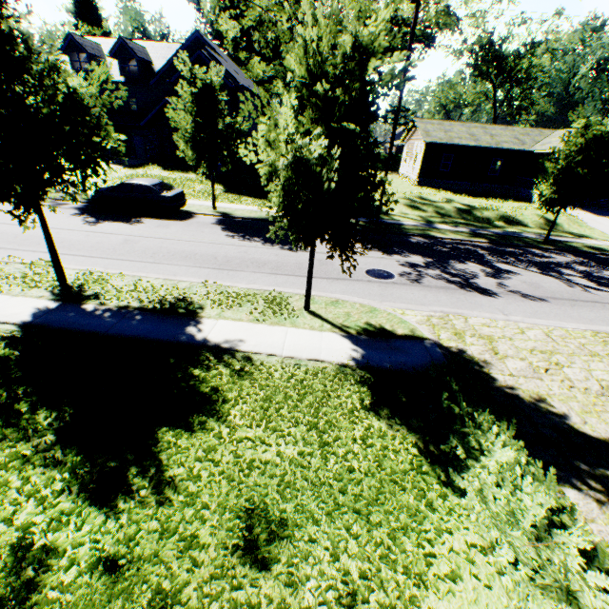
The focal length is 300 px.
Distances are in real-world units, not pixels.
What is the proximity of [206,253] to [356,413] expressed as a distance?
9.12 meters

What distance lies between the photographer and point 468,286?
36.1 ft

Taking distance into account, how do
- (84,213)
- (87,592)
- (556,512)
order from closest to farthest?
(87,592)
(556,512)
(84,213)

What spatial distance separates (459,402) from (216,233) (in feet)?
41.4

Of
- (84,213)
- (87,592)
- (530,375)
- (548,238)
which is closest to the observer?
(87,592)

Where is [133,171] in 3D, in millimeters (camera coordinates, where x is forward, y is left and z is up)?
(26953, 15119, 11750)

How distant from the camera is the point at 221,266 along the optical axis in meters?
10.9

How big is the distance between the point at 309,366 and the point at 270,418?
5.36 feet

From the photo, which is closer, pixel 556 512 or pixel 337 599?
pixel 337 599

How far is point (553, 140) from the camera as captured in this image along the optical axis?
29.7 metres

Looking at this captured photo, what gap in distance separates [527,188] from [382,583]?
39470mm

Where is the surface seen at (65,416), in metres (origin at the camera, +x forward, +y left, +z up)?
(4.59, 3.61, -1.69)

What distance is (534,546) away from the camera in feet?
10.2

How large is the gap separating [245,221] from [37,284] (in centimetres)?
1042

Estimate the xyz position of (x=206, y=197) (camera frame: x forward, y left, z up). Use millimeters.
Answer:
(22016, 7121, 7740)

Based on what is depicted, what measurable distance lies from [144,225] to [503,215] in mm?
24125

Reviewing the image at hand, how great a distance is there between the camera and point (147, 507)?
137 inches

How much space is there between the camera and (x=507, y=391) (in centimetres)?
621

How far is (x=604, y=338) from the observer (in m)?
8.41

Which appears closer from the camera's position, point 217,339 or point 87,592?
point 87,592

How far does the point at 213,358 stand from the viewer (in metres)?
6.38

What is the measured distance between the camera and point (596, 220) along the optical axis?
2388cm

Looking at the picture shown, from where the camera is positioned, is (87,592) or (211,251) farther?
(211,251)
